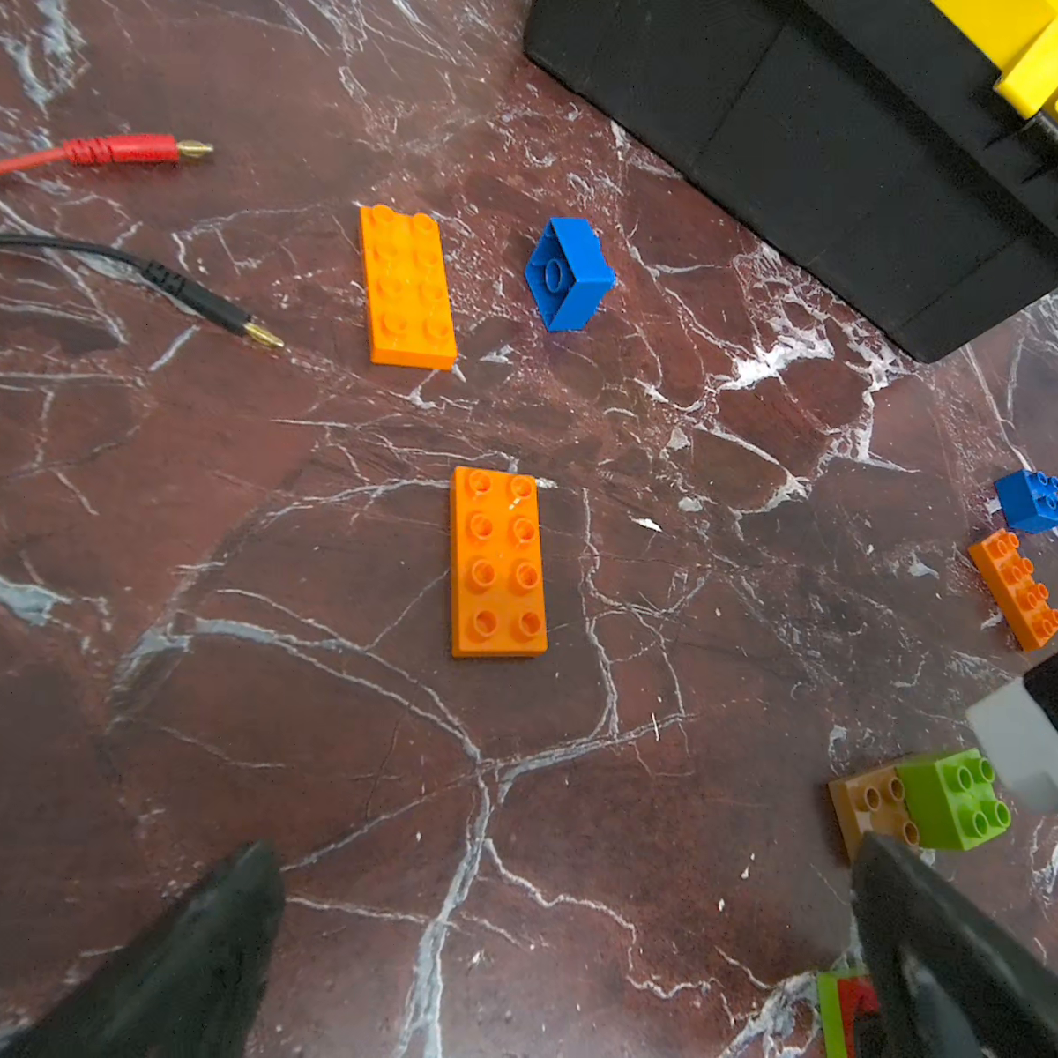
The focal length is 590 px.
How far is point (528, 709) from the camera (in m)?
0.207
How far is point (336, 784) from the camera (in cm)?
17.3
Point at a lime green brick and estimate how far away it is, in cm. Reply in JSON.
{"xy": [957, 813], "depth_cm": 23.9}
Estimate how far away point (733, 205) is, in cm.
36.7
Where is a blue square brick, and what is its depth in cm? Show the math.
Position in the image: (569, 277)
Edge pixels: (530, 288), (604, 258)
Span in the image = √((604 - 530)² + (288 - 258)²) = 80 px
Real span ≈ 3.7 cm
Depth = focal length · real span / span in the image = 590 · 3.7 / 80 = 27.3 cm
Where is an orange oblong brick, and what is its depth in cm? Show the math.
Position in the image: (499, 626)
Edge pixels: (495, 471), (499, 656)
Span in the image = √((499 - 495)² + (656 - 471)²) = 185 px
Real span ≈ 6.4 cm
Depth = focal length · real span / span in the image = 590 · 6.4 / 185 = 20.4 cm
